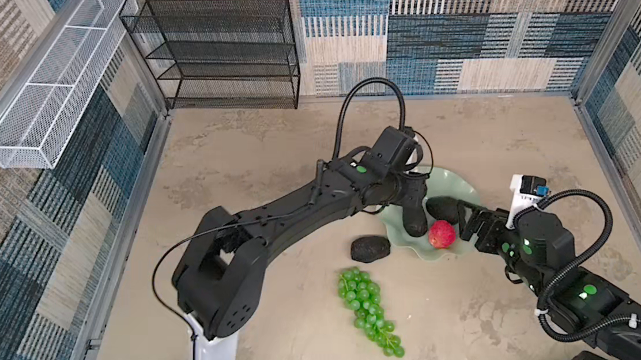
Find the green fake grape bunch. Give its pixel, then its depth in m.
(359, 291), 0.839 m
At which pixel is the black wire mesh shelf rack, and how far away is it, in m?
(208, 42), 1.123 m
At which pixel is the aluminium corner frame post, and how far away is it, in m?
(611, 41), 1.110 m
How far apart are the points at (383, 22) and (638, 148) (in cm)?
68.0
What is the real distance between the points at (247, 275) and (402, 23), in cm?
79.6
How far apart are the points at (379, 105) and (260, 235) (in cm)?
78.7
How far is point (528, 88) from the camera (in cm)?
126.3
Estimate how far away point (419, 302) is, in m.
0.874
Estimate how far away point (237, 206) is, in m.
1.022
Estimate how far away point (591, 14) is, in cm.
108.0
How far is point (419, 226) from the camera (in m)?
0.922
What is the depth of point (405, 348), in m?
0.826
